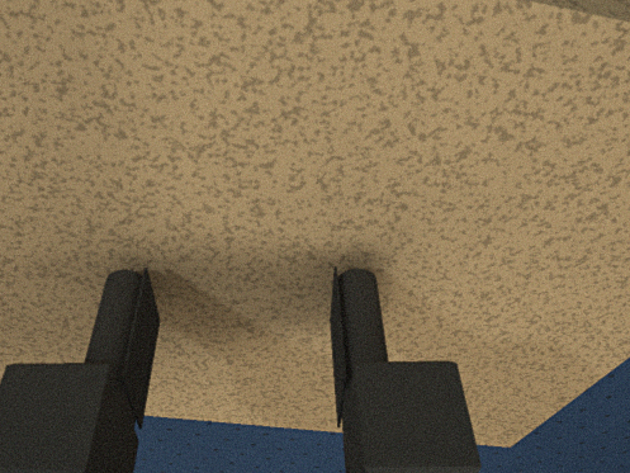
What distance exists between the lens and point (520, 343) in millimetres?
177

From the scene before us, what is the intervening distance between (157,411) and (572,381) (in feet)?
0.449

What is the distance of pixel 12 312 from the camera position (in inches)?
6.20

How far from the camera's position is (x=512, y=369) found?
7.46 inches

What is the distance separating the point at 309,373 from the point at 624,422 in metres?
0.346

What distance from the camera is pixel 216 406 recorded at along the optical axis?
0.674ft

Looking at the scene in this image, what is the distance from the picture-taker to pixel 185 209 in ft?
0.421

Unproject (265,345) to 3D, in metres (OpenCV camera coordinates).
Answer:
(-0.014, 0.031, 0.174)

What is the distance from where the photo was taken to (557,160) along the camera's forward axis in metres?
0.121

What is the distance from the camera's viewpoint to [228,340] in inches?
6.76

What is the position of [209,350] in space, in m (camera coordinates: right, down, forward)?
(-0.031, 0.033, 0.176)

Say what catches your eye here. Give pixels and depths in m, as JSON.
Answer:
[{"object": "box", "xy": [283, 143], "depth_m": 0.115}]

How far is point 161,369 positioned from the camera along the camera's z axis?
0.604ft
